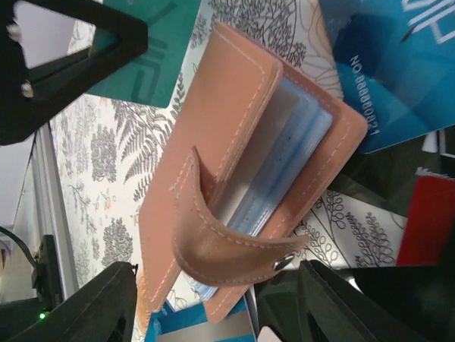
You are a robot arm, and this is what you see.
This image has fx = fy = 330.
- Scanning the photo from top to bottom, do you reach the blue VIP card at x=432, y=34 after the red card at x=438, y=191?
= no
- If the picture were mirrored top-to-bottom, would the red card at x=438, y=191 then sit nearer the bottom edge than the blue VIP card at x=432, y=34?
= no
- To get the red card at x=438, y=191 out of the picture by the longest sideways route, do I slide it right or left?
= left
